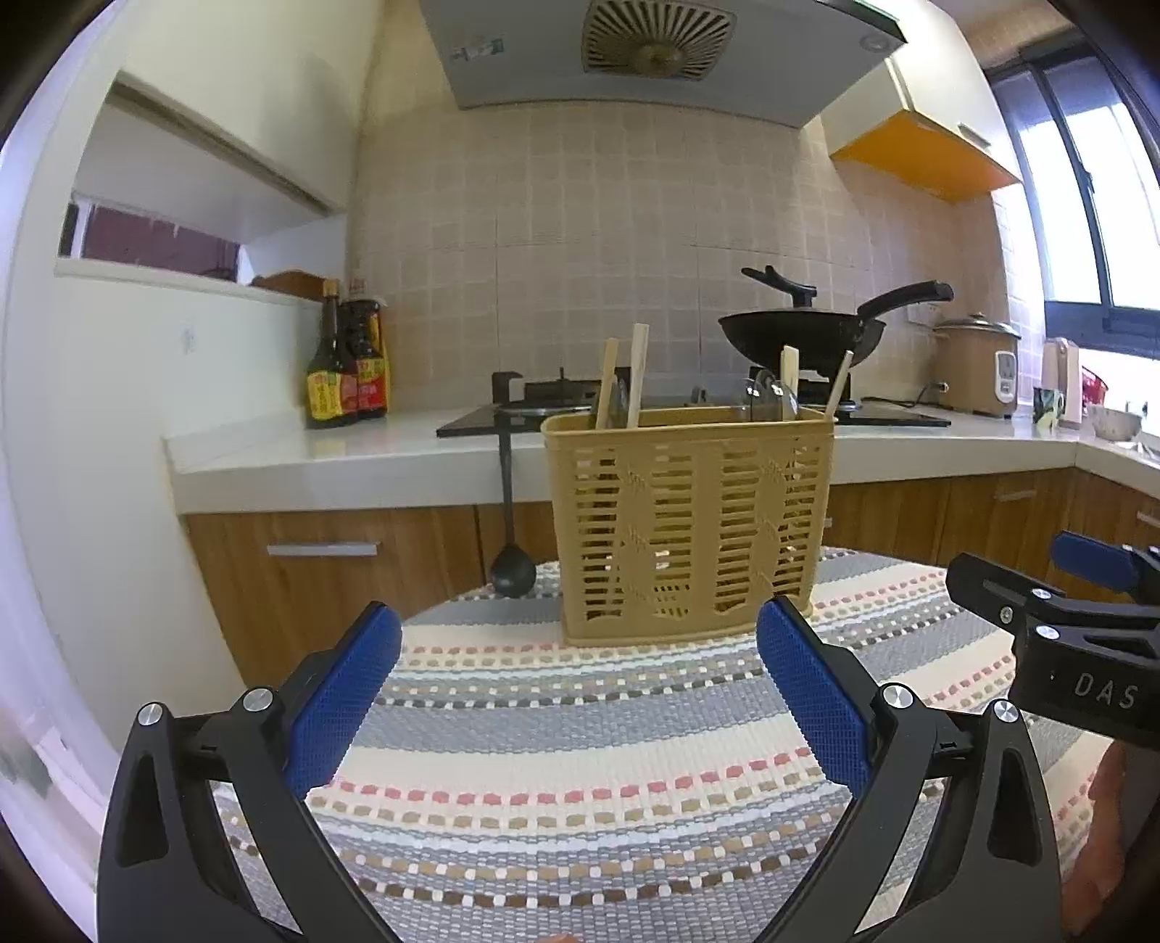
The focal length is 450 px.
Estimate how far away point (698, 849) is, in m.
0.133
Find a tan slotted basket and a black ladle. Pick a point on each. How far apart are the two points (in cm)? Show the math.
Tan slotted basket: at (694, 515), depth ≈ 25.7 cm
Black ladle: at (513, 571), depth ≈ 34.8 cm
Difference in the image plane ≈ 13.1 cm
Depth difference = 34.8 - 25.7 = 9.1 cm
Straight-line distance = √(difference in the image plane² + depth difference²) = √(13.1² + 9.1²) = 16.0 cm
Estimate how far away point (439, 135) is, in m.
0.789
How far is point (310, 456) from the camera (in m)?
0.400
